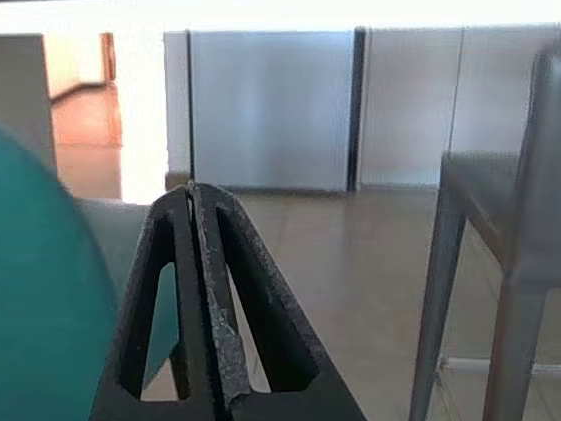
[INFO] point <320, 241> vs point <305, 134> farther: point <305, 134>
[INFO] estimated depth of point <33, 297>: 0.4 m
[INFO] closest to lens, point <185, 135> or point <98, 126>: point <185, 135>
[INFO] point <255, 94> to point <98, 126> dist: 1.5 m
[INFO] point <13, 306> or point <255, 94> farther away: point <255, 94>
